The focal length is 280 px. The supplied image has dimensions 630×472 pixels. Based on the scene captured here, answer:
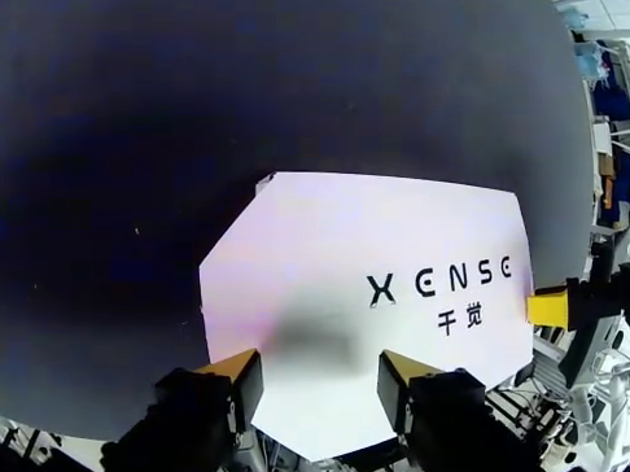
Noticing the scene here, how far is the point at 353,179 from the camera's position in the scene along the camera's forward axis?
138 mm

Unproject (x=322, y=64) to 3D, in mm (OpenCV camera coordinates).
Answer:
(4, -114, 156)

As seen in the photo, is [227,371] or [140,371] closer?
[227,371]

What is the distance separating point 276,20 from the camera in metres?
0.141

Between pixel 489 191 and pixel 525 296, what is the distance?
87mm

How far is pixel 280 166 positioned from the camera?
16.0cm

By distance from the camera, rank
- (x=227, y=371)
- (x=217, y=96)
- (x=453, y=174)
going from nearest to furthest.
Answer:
(x=227, y=371) < (x=217, y=96) < (x=453, y=174)

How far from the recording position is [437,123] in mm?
189

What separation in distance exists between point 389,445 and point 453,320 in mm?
983

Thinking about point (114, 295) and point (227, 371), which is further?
point (114, 295)

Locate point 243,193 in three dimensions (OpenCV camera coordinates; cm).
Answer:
(-4.2, -2.5, 15.7)

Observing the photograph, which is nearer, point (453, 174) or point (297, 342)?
point (297, 342)

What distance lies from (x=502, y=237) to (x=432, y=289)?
0.081 m

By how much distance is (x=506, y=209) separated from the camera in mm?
171

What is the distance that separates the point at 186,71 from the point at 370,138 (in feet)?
0.419

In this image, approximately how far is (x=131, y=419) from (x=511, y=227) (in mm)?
343

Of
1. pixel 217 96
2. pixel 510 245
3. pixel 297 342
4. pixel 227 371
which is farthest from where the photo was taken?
pixel 510 245

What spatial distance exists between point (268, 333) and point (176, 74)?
15.8cm

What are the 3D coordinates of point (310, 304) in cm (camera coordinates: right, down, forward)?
(-0.2, 3.1, 12.4)

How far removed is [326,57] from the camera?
156mm

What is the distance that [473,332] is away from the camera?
140 mm

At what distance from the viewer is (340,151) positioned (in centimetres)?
17.0

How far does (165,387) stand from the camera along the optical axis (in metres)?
0.068
